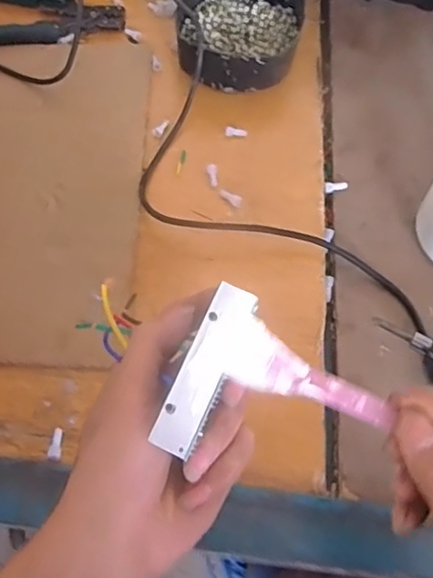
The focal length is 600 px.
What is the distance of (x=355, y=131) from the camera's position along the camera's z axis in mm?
558

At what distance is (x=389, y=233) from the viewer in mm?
515

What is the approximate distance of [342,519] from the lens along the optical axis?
417 mm

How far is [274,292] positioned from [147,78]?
25.7cm

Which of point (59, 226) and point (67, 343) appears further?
point (59, 226)

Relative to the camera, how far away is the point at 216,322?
0.29 m

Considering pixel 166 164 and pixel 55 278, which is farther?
pixel 166 164

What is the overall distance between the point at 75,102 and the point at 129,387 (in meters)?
0.36

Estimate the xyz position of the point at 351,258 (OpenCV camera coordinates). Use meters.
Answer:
(0.109, -0.027, 0.504)

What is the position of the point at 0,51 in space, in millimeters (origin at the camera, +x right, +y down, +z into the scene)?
(-220, -242, 572)

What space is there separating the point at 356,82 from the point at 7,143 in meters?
0.34

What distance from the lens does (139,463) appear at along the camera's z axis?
28.6cm

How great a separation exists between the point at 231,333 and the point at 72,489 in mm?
104

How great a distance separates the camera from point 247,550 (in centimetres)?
41.8

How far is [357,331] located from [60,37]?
0.41 m

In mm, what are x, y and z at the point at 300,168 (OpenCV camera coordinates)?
(74, -110, 536)

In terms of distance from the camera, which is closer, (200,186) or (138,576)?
(138,576)

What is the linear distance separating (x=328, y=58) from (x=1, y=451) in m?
0.47

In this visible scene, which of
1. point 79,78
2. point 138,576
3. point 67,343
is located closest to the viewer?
point 138,576

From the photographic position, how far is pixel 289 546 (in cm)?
41.8

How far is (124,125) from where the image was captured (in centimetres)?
54.8

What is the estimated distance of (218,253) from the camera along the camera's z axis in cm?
49.3

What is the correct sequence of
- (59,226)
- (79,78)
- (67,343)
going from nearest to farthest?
1. (67,343)
2. (59,226)
3. (79,78)
